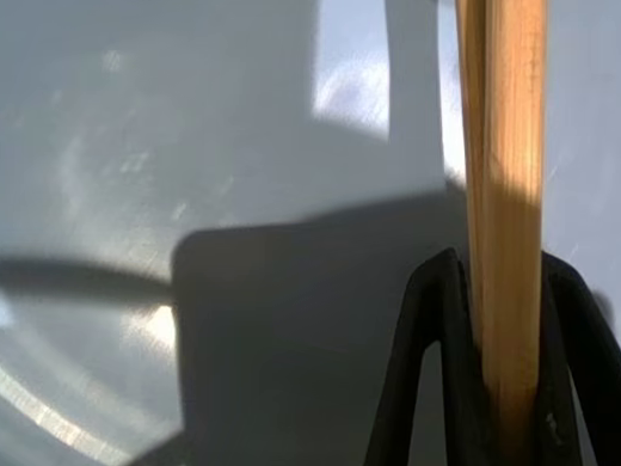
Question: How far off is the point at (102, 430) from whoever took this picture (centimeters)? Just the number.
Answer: 14.8

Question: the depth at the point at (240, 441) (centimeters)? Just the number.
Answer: 14.7

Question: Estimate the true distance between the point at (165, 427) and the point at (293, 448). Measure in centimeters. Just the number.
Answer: 2.4

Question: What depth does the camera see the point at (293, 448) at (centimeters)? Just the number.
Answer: 14.8

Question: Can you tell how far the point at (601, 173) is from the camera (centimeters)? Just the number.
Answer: 14.2

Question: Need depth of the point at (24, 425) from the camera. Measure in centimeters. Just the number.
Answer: 14.6

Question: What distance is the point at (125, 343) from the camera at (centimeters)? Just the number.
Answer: 14.6

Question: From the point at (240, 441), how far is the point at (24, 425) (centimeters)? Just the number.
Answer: 3.8

